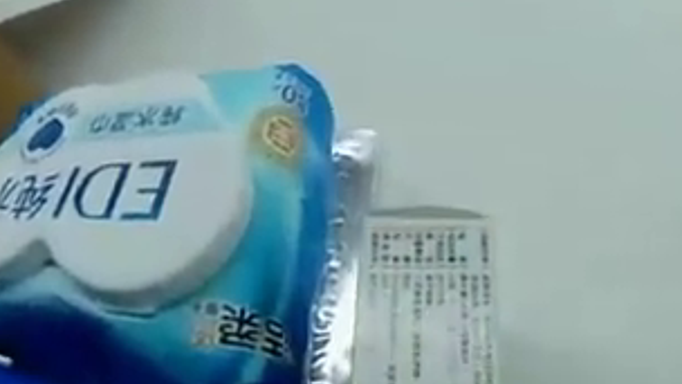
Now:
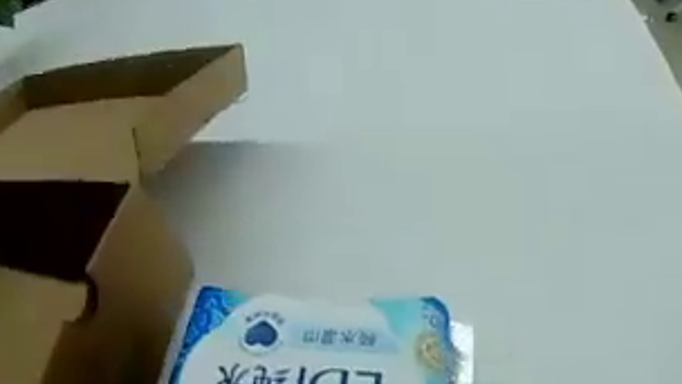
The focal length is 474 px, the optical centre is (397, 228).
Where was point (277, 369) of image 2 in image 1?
[47, 175]
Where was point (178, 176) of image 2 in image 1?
[64, 26]
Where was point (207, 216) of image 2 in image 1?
[82, 57]
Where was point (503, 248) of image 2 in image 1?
[432, 45]
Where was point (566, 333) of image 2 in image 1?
[522, 148]
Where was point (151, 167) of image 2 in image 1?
out of view
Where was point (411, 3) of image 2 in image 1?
out of view
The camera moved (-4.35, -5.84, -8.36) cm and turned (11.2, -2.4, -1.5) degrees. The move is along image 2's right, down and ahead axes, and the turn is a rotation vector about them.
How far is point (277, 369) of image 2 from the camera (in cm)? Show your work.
Same point in image 1: (47, 175)
Lens distortion: too large to triangulate
Estimated depth ≈ 19.9 cm
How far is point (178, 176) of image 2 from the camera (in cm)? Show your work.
Same point in image 1: (64, 26)
Lens distortion: too large to triangulate
Estimated depth ≈ 39.3 cm
